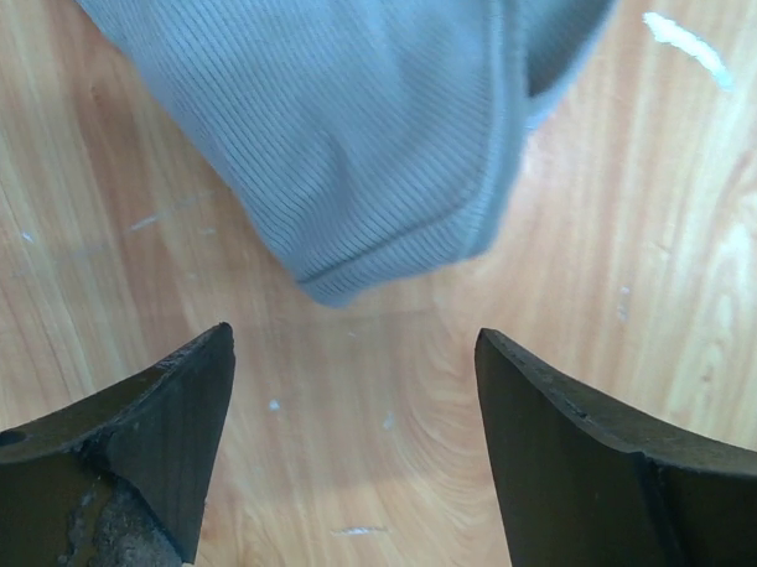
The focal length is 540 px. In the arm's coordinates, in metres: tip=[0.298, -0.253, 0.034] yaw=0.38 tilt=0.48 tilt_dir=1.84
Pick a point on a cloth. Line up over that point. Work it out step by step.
Cloth: pixel (358, 87)
Where the gripper would land: (350, 307)
Offset right in the image ≈ 0.000 m
Offset up in the image ≈ 0.067 m
Image right, in the arm's axes = (cos(yaw), sin(yaw)) = (cos(0.38), sin(0.38)) = (0.929, 0.371)
Image up, in the arm's axes = (-sin(yaw), cos(yaw)) = (-0.371, 0.929)
Move = offset right × image right + offset up × image up = 0.000 × (0.929, 0.371) + 0.067 × (-0.371, 0.929) = (-0.025, 0.062) m
Goal = tip + move = (0.298, -0.253) + (-0.025, 0.062) = (0.273, -0.191) m
Length of the move = √((-0.025)² + 0.062²) = 0.067 m
Already lined up (within 0.02 m)? 0.067 ≥ 0.02, so no
